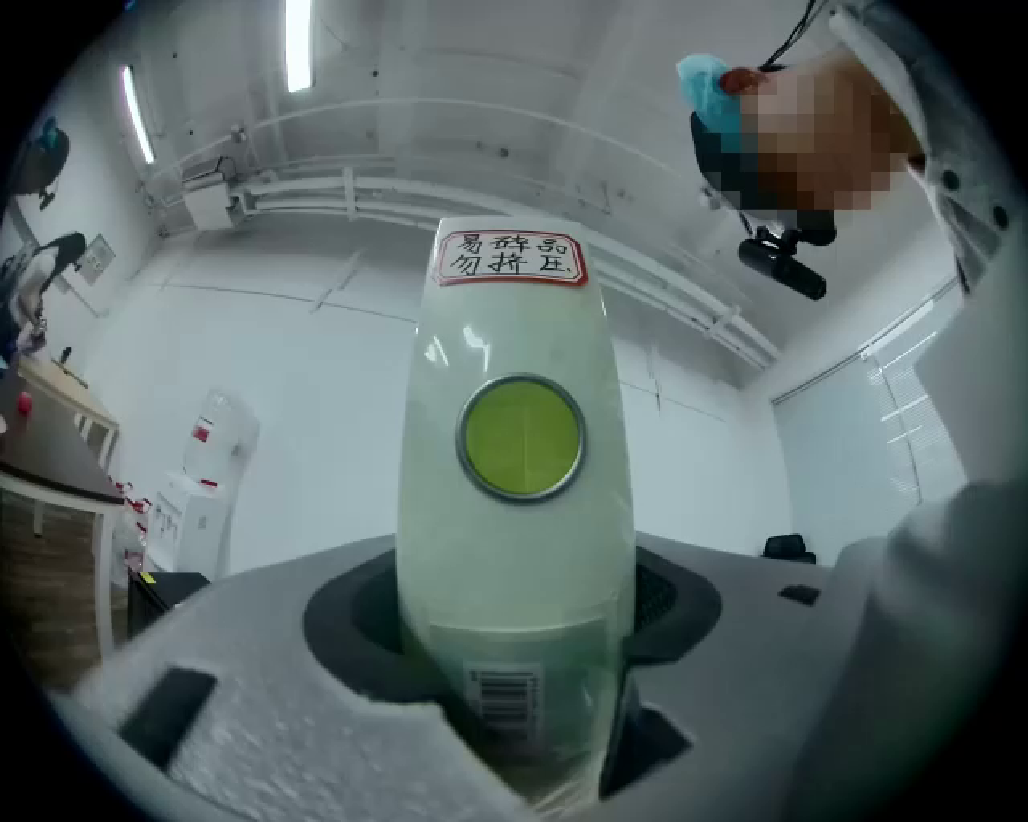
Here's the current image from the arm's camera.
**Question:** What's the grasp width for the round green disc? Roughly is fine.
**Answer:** Looks like 4 centimeters.

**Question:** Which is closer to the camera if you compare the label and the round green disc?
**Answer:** It's the round green disc.

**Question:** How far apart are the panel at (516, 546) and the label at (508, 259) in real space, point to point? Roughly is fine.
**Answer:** It comes to 12 centimeters.

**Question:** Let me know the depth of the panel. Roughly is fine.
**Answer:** 7 centimeters.

